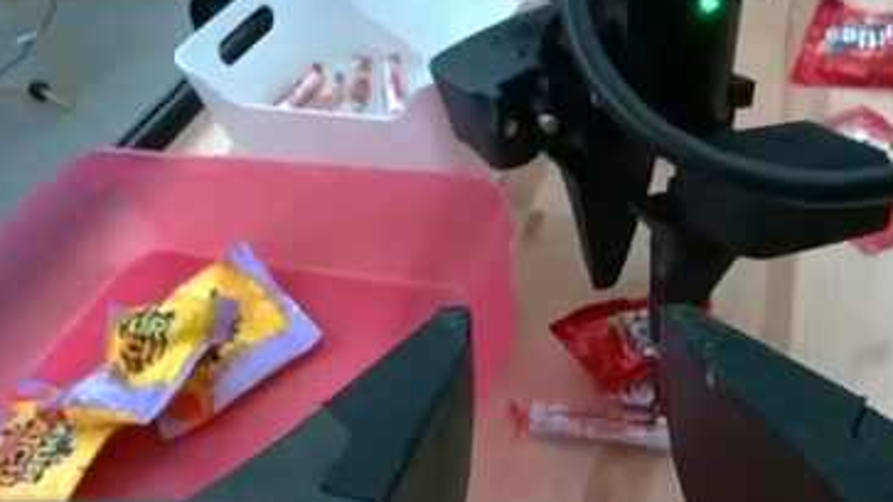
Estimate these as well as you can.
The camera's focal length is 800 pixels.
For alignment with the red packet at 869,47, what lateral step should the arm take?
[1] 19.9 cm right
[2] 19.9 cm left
1
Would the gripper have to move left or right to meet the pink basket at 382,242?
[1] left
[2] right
1
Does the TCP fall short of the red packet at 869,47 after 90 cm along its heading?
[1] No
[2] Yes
1
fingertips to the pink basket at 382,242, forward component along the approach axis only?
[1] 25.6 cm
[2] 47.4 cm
1
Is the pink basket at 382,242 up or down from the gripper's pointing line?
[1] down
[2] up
1
